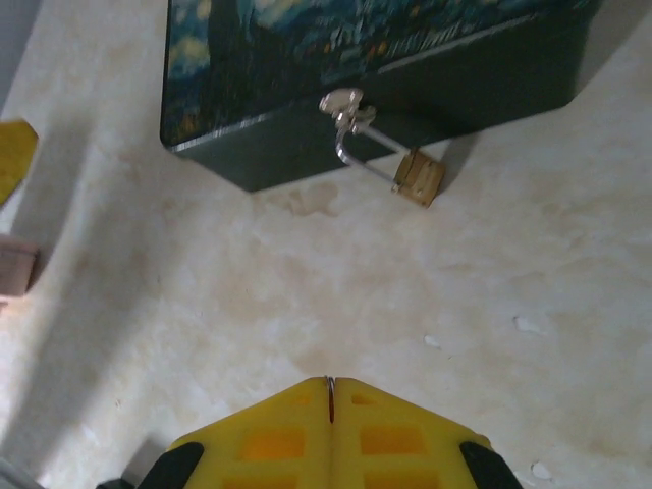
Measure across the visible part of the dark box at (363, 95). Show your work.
Physical size ≈ 25.0 cm
Opposite edges: (163, 95), (574, 95)
Size in pixels = 574 - 163 = 411 px
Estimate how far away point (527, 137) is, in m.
0.240
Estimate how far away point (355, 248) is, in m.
0.271
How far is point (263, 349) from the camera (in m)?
0.281
